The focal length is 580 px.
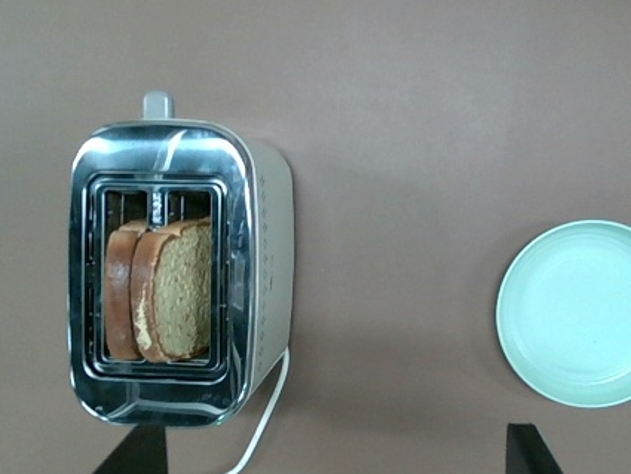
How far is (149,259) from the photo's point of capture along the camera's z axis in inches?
16.89

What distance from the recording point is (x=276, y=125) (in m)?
0.638

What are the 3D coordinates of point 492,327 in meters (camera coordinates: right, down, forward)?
(0.194, 0.099, 0.617)

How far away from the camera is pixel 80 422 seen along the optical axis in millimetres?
694

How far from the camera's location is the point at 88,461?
0.696m

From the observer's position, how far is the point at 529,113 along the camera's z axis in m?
0.596

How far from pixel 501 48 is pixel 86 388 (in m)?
0.514

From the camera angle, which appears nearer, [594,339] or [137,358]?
[137,358]

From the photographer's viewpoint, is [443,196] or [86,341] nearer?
[86,341]

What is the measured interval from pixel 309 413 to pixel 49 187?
1.275 ft

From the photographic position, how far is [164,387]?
0.481 meters

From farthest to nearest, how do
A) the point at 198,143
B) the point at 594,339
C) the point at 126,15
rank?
the point at 126,15
the point at 594,339
the point at 198,143

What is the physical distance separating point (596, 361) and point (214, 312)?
409mm

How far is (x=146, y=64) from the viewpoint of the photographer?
0.655 metres

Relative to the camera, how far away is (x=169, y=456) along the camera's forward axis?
0.681m

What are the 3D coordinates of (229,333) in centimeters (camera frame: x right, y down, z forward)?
(-6.7, 7.6, 47.0)

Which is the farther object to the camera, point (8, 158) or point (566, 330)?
point (8, 158)

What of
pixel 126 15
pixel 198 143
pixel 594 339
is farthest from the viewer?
pixel 126 15

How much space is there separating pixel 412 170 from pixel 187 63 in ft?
0.903

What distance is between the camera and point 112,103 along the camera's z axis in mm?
664

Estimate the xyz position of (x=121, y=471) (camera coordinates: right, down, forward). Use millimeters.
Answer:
(-42, 51, 131)

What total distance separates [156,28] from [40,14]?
135 mm

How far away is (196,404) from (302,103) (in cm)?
33.0
